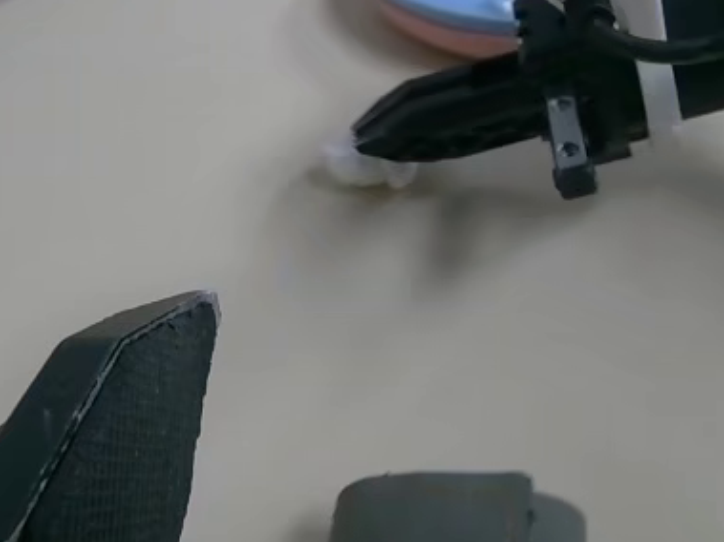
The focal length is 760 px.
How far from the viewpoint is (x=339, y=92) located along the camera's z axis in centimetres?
35.8

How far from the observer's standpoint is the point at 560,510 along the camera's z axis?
0.180 m

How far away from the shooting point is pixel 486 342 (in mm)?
250

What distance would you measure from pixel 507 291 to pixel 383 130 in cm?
7.6

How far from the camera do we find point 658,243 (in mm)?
274

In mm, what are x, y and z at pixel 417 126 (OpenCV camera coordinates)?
(20, -53, 275)

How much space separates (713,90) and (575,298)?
3.30 inches

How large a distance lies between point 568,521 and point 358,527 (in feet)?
0.165

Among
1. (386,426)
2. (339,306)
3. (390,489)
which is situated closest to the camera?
(390,489)

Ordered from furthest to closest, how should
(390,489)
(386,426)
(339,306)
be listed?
(339,306), (386,426), (390,489)

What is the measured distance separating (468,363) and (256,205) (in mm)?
114

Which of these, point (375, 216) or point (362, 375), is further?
point (375, 216)

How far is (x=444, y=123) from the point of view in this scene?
27.1 centimetres

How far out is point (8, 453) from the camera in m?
0.066

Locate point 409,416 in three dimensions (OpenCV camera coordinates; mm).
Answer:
(15, 45, 232)

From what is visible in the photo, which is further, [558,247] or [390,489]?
[558,247]

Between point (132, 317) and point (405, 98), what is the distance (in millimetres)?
209

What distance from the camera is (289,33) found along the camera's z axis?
0.402 meters

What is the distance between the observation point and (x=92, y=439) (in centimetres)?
7.0

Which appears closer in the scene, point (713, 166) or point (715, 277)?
point (715, 277)

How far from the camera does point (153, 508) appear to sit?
81mm

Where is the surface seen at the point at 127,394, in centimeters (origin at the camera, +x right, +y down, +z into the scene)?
(-2.3, 1.2, 7.6)

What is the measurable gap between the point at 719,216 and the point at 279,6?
268 millimetres
